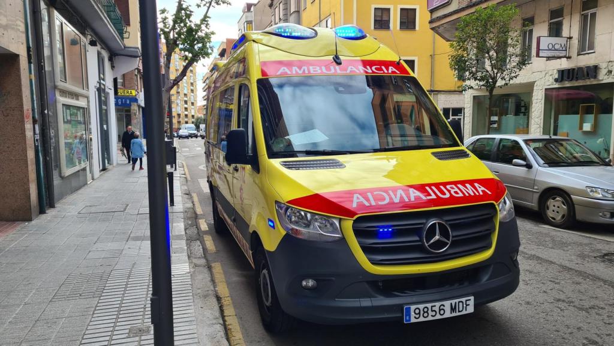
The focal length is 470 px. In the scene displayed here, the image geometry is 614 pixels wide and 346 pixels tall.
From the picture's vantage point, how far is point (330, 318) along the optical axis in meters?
3.21

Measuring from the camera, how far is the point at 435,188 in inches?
135

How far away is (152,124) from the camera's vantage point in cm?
276

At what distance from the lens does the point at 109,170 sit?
58.8 ft

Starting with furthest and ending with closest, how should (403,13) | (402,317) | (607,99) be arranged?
(403,13) > (607,99) > (402,317)

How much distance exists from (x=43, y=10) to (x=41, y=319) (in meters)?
8.25

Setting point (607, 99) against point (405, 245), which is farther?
point (607, 99)

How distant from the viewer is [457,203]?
3.36m

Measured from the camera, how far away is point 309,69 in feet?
14.9

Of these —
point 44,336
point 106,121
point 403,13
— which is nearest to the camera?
point 44,336

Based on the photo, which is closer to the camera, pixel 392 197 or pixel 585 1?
pixel 392 197

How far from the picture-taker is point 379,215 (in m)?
3.22

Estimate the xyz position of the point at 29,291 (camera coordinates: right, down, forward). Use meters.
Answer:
(-2.87, 1.22, 4.80)

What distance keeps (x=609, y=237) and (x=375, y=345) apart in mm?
5419

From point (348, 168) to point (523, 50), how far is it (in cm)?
1463

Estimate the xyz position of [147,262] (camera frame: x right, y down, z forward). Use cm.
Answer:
(-200, 112, 584)

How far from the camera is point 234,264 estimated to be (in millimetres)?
6152

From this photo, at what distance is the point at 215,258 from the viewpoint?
6.42m

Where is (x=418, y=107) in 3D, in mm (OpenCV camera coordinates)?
(1129, -663, 4695)

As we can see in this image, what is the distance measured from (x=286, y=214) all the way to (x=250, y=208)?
102 cm

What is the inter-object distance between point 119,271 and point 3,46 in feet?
15.1

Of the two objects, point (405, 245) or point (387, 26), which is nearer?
point (405, 245)

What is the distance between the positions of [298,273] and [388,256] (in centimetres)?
64
